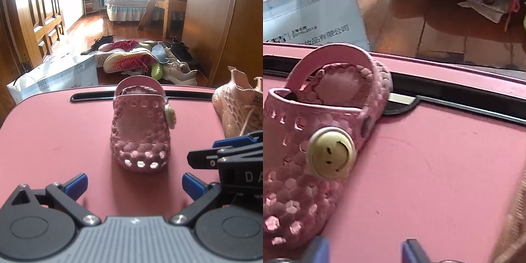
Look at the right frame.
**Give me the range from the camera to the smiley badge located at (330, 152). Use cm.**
17.5 cm

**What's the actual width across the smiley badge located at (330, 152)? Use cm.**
2.6 cm

